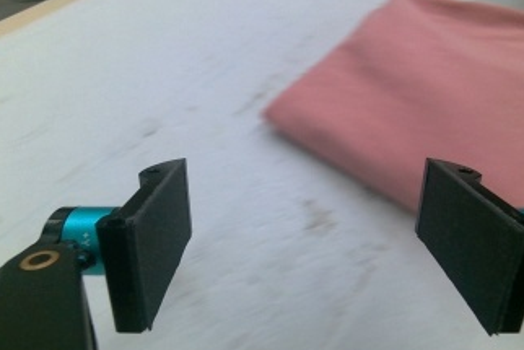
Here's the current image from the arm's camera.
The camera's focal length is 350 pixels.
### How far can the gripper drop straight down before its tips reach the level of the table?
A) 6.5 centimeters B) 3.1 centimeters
A) 6.5 centimeters

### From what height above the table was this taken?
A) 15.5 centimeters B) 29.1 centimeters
A) 15.5 centimeters

